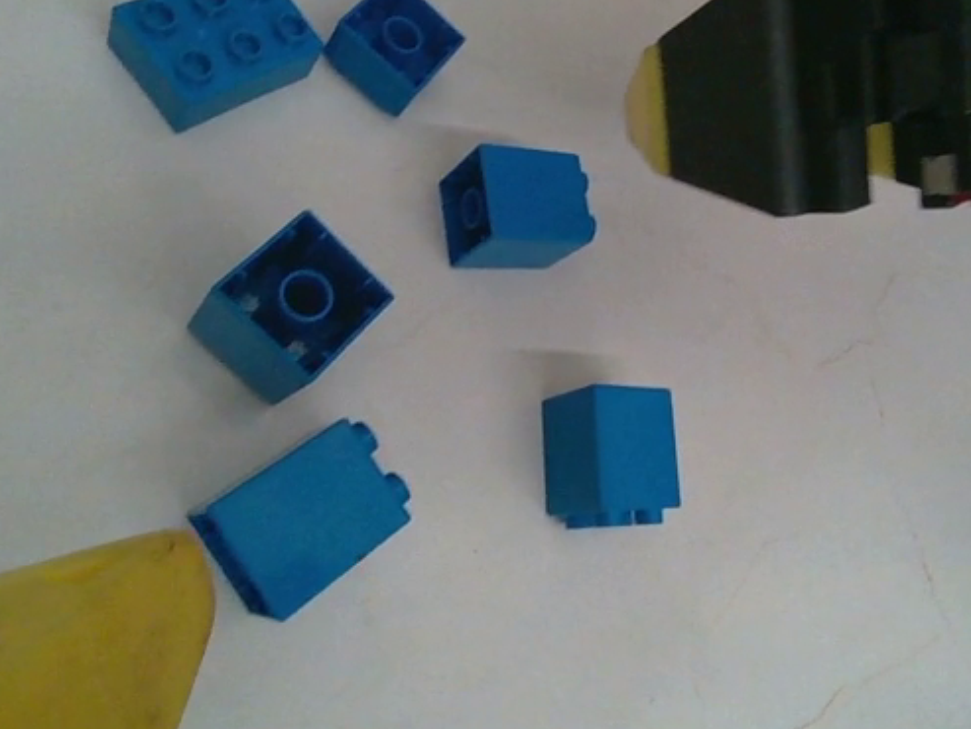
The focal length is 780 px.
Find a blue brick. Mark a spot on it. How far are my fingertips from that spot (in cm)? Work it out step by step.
Where the fingertips would meet: pixel (594, 568), depth ≈ 9.4 cm
Blue brick: pixel (211, 44), depth ≈ 21.6 cm
Ahead = object depth − fingertip depth = 21.6 − 9.4 = 12.2 cm
Right of the fingertips ≈ -10.6 cm
Down from the fingertips ≈ -10.1 cm
Distance = √(ahead² + right² + down²) = √(12.2² + (-10.6)² + (-10.1)²) = 19.1 cm
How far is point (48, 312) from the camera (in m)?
0.192
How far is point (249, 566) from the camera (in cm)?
17.4
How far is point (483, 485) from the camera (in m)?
0.244
